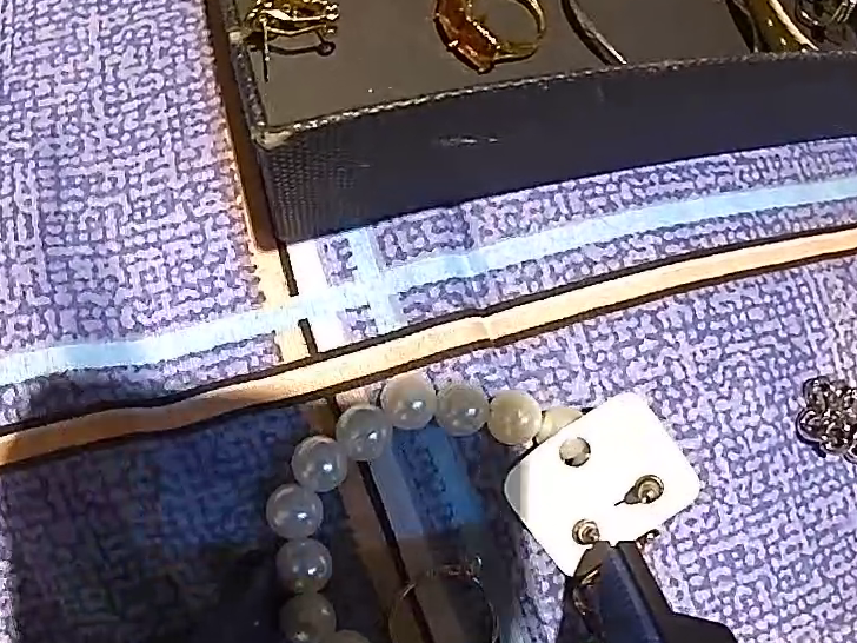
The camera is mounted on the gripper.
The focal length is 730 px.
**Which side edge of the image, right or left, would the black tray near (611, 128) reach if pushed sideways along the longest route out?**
left

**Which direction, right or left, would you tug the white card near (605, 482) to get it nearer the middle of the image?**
left

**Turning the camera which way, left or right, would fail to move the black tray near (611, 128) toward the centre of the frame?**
left

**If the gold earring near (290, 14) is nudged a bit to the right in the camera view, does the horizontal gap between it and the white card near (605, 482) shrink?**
yes

